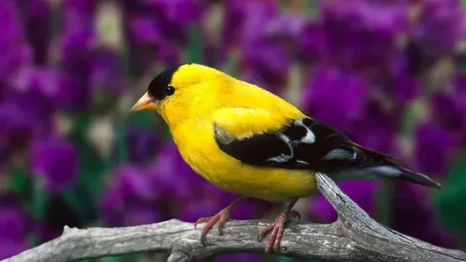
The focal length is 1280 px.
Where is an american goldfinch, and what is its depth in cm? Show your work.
Pixel: (257, 143)
Edges: (142, 97), (437, 186)
Size in the image = √((437 - 142)² + (186 - 97)²) = 308 px
Actual size ≈ 11.6 cm
Distance = focal length · actual size / size in the image = 1280 · 11.6 / 308 = 48.2 cm
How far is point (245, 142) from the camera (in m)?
0.473
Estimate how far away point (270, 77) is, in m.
0.583
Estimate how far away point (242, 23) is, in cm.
60.5
